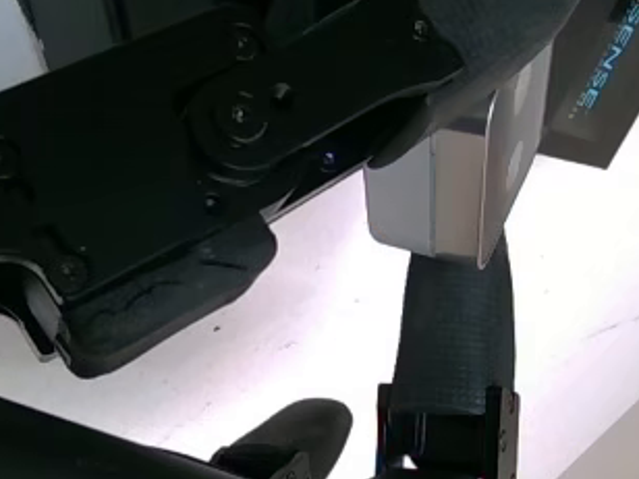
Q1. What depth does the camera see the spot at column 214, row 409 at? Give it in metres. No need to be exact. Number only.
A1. 0.28

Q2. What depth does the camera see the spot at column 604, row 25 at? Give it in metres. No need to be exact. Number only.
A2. 0.27

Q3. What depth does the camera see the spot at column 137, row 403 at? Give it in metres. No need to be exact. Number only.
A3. 0.25

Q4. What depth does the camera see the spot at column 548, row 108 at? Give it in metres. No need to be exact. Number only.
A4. 0.27

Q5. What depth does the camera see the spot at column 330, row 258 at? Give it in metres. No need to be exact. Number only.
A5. 0.29

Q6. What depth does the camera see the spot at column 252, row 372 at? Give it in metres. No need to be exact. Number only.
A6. 0.29

